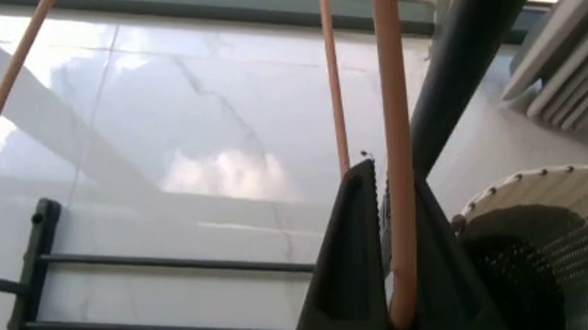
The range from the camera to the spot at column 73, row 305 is 1075 millimeters.
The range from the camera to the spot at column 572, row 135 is 1127 millimeters.
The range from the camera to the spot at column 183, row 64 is 1255 millimeters.
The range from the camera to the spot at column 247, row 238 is 1095 millimeters.
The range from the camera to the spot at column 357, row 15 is 1216 millimeters.
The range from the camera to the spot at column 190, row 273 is 1079 millimeters.
